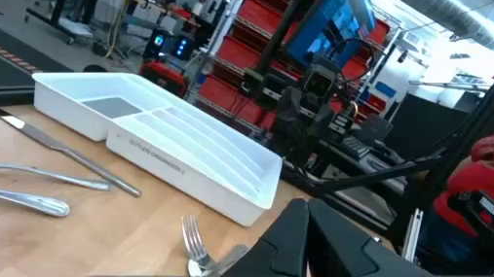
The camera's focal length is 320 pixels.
- Vertically, in the tool's frame, how far is it from the tool tip's line to the fork at (195, 247)?
A) 15.9 centimetres down B) 15.9 centimetres up
- A) 15.9 centimetres down
- Is the knife at (30, 131) within a radius of 100 centimetres around the gripper fingertips?
A) No B) Yes
- B) Yes
- To get my fingers lined up with the fork at (195, 247), which way and how far do I move sideways?
A) 10.6 centimetres right B) 10.6 centimetres left
- B) 10.6 centimetres left
- Is the silver spoon at (48, 205) less than 60 centimetres away from the gripper tips or not?
A) No B) Yes
- B) Yes
